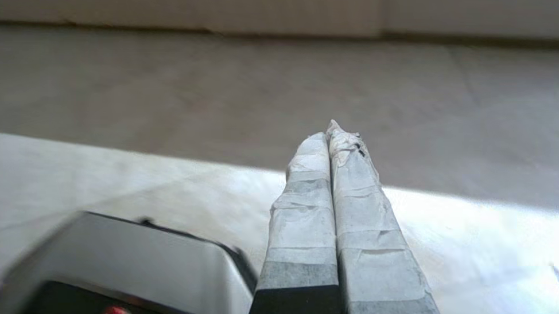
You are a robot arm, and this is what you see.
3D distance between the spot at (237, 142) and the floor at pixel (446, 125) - 460 mm
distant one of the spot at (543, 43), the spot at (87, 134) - The spot at (87, 134)
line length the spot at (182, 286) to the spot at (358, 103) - 544 mm
